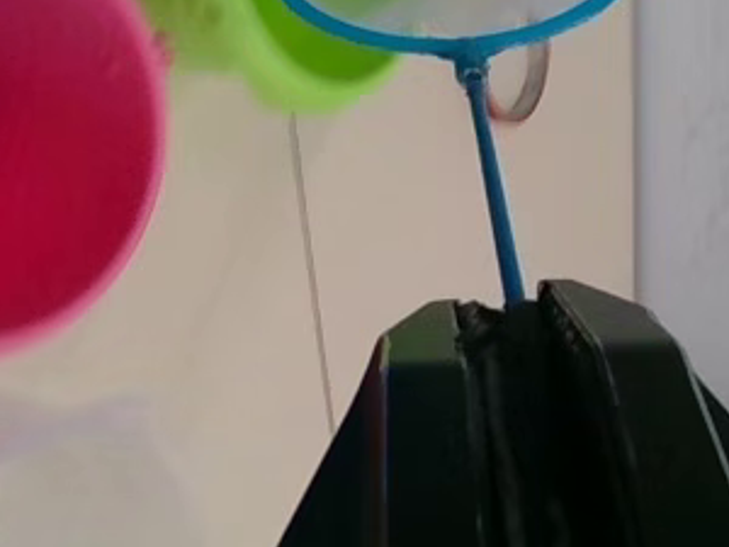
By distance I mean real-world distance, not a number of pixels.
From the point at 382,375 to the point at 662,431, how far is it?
2.1 centimetres

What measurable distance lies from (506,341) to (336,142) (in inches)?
12.98

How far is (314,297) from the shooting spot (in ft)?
1.36

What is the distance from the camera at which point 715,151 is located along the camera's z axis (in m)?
0.65

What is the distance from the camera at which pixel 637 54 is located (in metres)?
0.61

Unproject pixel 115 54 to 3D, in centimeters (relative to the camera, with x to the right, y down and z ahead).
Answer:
(-5.9, -5.2, 23.4)

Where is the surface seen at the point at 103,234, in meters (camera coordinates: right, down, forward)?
(-0.063, -0.009, 0.238)

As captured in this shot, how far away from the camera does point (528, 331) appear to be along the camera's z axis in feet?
0.28

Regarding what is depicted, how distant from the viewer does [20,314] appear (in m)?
0.23

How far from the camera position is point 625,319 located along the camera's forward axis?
0.253 feet

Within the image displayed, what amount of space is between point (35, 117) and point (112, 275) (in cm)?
4.9

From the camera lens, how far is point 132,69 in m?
0.23

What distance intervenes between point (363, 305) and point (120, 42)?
220 millimetres

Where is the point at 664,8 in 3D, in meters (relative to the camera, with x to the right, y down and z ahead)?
(0.200, -0.176, 0.622)

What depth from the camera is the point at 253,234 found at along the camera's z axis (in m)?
0.38

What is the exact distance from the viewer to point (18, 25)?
0.24 meters
